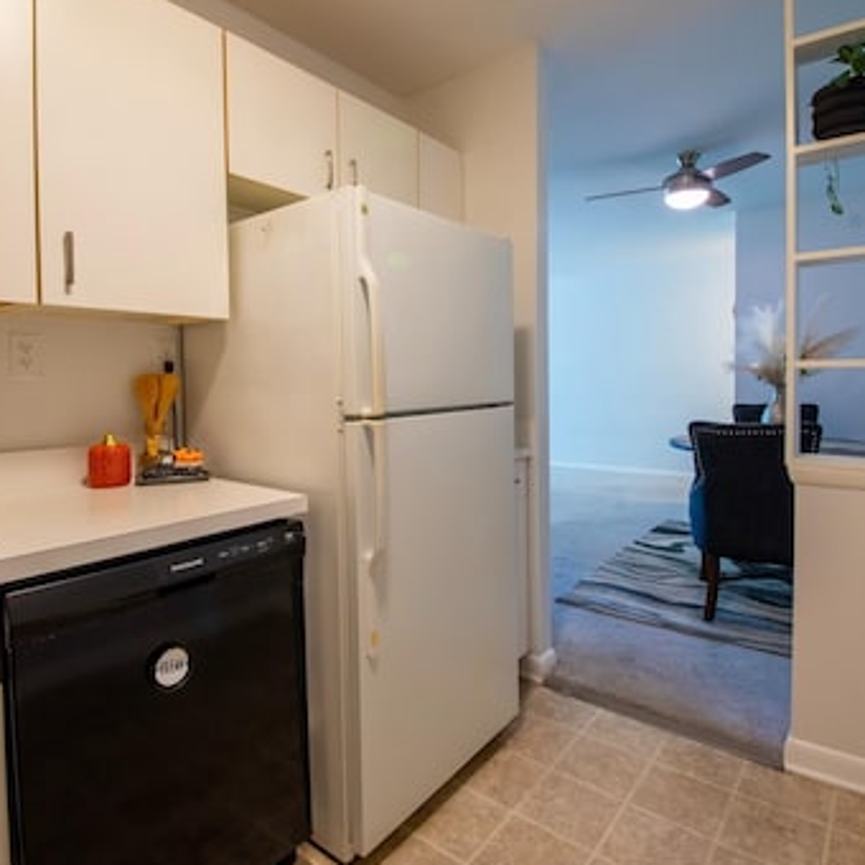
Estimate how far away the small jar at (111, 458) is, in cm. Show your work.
Endpoints: (108, 433), (108, 488)
Actual size: about 15.4 cm
Apparent size = 488 - 433 = 55 px
Focal length: about 560 px
Depth = focal length * actual size / apparent size = 560 * 15.4 / 55 = 156.8 cm
